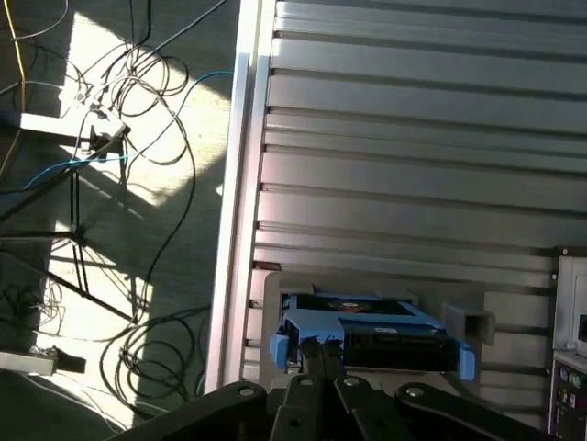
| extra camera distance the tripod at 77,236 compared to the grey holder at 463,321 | 881 millimeters |
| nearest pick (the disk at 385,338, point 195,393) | the disk at 385,338 |
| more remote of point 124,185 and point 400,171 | point 124,185 |
